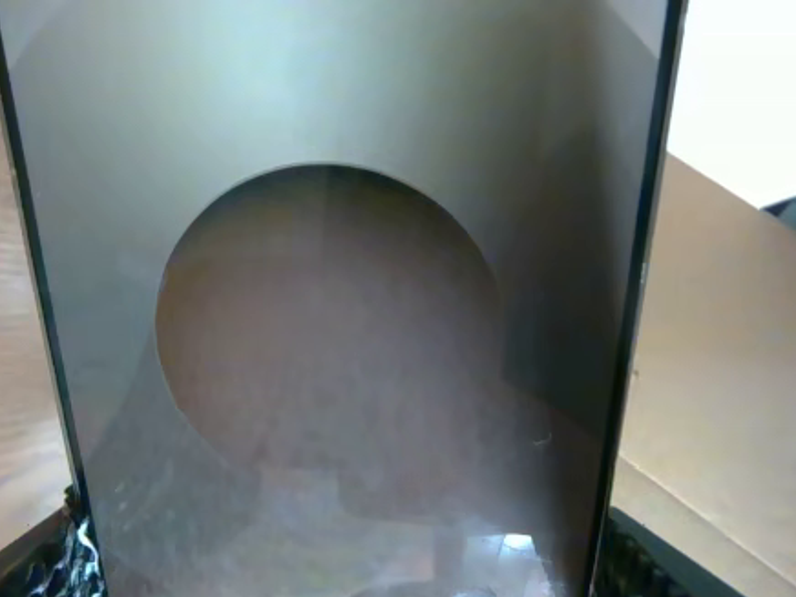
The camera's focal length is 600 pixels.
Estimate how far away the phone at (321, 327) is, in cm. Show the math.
Physical size ≈ 7.5 cm
Edge pixels: (46, 327), (632, 327)
Apparent size = 632 - 46 = 586 px
Depth = focal length · physical size / apparent size = 600 · 7.5 / 586 = 7.7 cm
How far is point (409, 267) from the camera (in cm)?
7.5
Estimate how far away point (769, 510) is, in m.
0.860
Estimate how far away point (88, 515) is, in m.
0.083
